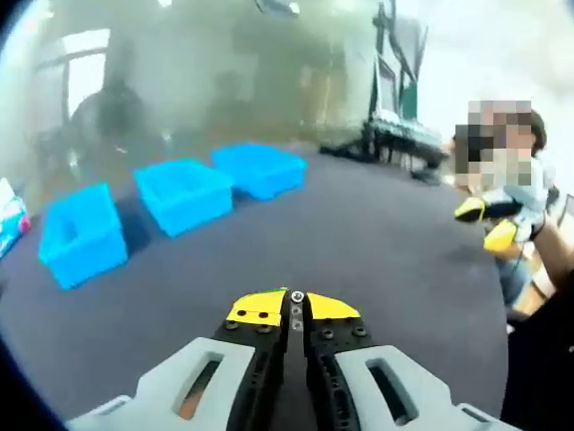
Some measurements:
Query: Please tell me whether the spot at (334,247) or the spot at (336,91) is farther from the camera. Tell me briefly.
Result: The spot at (336,91), I'd say.
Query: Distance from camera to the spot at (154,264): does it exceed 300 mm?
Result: no
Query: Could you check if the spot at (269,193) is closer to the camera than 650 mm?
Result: yes
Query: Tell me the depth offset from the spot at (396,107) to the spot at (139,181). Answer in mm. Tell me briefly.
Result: I'd say -543 mm.
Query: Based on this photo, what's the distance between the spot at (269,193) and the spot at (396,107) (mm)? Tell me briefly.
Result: Roughly 860 mm in a straight line.
